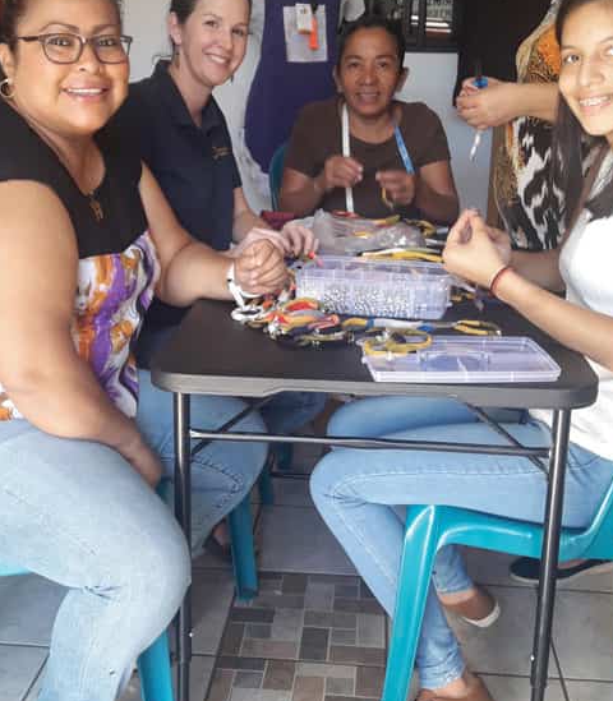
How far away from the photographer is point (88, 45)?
1.44 meters

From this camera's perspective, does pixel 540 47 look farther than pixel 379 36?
No

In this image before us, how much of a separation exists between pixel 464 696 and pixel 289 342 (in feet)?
2.44

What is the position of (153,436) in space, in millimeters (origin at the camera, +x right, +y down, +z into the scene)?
(-289, 161, 1732)

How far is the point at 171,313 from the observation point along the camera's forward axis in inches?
79.2

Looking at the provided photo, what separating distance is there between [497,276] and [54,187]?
0.69 m

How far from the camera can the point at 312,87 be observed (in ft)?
12.1

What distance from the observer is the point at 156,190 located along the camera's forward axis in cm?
184

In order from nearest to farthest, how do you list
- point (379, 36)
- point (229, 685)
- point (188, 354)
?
point (188, 354) < point (229, 685) < point (379, 36)

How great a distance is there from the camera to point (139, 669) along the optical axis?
153 centimetres

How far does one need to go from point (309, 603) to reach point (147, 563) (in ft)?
2.65

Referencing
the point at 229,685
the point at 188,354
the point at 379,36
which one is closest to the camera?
the point at 188,354

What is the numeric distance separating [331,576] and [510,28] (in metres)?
2.64

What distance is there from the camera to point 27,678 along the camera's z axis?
72.3 inches

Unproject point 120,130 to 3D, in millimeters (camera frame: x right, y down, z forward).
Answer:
(-374, -441, 1801)

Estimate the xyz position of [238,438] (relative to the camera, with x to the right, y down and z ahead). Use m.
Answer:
(-0.11, 0.13, 1.41)

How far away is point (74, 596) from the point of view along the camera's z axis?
141 centimetres

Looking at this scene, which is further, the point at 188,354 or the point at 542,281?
the point at 542,281

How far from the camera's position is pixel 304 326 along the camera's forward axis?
1435mm

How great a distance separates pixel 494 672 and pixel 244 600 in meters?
0.56

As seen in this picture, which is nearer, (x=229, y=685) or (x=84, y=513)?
(x=84, y=513)

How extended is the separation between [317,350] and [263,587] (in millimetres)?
954

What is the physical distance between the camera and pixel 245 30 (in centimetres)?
206
